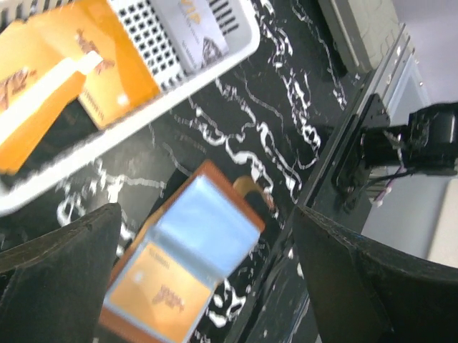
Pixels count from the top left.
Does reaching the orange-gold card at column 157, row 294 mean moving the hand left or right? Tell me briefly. From what I can see, left.
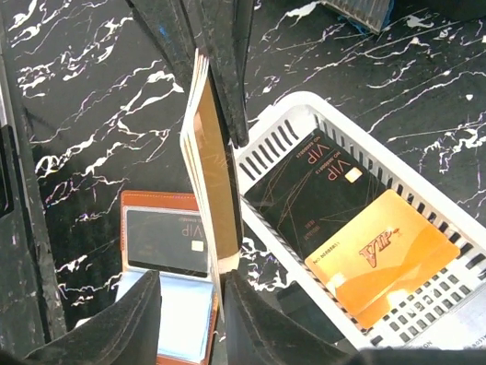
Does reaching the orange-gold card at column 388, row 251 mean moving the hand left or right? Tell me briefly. From what I can see, right.
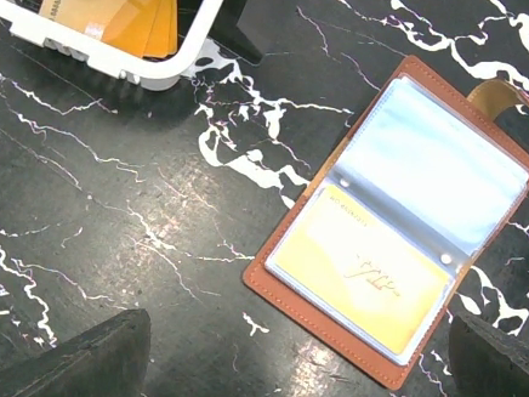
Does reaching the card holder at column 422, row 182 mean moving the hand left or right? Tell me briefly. From what I can see, right.
